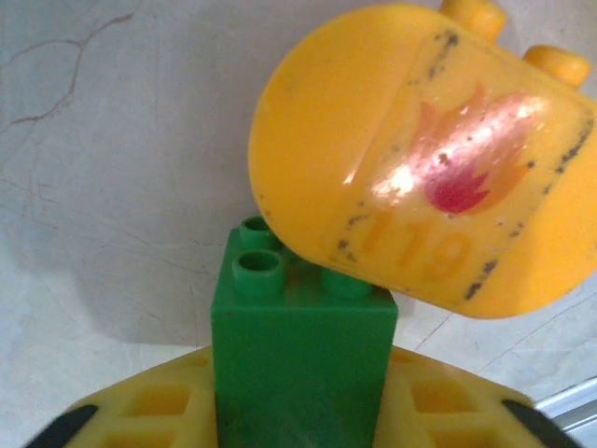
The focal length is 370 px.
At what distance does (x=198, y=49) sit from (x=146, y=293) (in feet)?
0.194

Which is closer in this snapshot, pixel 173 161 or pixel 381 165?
pixel 381 165

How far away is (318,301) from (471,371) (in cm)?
7.8

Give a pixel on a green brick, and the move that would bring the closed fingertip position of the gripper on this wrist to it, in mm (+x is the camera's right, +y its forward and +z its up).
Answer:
(298, 355), offset (0, -30, 13)

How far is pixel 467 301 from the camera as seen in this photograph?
0.064 meters

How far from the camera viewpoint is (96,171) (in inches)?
3.16

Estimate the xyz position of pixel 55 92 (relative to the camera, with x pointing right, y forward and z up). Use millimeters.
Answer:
(-48, 74, 27)

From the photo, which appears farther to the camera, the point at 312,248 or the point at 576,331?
the point at 576,331

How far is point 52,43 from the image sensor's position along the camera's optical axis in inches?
2.76

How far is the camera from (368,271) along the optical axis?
62 mm

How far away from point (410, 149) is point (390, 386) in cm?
4.4

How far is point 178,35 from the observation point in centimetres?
7.1

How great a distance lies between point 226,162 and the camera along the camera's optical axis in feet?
0.268

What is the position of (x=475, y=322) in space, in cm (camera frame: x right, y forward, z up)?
(5.3, 10.5, -2.8)

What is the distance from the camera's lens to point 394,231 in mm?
57

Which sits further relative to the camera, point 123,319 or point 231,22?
point 123,319

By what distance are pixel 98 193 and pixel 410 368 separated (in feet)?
0.254

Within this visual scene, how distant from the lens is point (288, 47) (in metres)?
0.073
